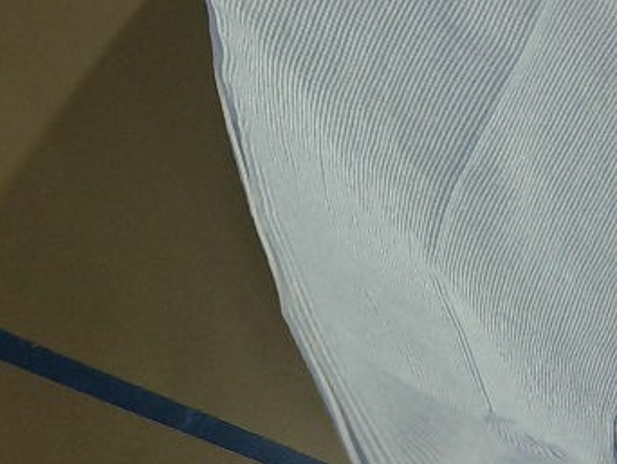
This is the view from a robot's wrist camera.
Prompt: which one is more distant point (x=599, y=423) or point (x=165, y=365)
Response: point (x=599, y=423)

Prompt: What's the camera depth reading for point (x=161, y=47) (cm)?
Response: 29.2

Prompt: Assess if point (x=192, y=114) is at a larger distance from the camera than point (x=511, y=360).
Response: no

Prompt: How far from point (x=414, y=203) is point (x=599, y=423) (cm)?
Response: 14.6

